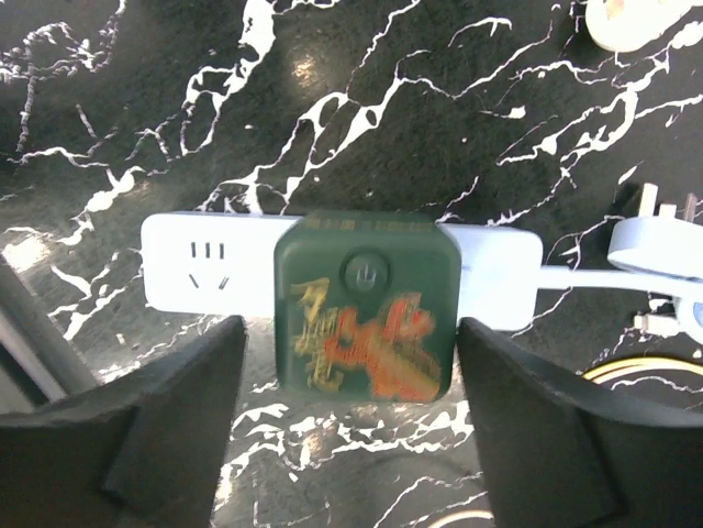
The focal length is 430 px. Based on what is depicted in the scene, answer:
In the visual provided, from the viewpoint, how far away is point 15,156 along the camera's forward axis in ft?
0.683

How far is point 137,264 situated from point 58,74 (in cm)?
9.4

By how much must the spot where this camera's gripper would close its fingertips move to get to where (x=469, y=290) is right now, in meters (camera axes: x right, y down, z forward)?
(0.051, -0.010, 0.037)

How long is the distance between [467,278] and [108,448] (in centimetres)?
14.8

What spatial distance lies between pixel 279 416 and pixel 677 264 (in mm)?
206

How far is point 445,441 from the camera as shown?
0.780ft

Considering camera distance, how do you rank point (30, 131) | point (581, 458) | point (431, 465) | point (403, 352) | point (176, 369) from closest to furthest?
point (581, 458)
point (176, 369)
point (403, 352)
point (30, 131)
point (431, 465)

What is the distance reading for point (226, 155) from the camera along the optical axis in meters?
0.204

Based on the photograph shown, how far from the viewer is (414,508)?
250mm

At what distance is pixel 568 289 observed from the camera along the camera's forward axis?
213 mm

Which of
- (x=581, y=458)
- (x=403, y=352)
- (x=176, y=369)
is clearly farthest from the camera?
(x=403, y=352)

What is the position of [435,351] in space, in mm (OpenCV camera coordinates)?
(24, 25, 132)

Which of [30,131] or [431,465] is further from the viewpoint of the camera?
[431,465]

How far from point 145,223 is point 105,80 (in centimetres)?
7.2

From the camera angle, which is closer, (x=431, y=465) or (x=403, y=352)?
(x=403, y=352)

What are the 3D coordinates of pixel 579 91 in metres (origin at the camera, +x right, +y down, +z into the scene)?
(0.100, -0.079, 0.190)

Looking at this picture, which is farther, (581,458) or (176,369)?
(176,369)

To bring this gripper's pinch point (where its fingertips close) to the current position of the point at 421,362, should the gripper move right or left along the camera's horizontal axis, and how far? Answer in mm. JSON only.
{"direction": "right", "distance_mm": 22}

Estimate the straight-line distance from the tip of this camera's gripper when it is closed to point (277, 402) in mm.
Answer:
110

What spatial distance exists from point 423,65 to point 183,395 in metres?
0.166

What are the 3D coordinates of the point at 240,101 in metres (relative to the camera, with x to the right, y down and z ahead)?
(-0.053, -0.077, 0.197)

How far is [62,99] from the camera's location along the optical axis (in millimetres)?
200

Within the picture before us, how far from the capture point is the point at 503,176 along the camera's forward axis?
0.658ft

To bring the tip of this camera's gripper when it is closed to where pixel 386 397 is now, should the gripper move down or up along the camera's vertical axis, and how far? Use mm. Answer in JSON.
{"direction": "down", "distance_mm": 22}

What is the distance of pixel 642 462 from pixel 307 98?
0.184 meters

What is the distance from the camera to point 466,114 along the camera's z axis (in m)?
0.194

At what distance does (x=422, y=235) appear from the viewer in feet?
0.418
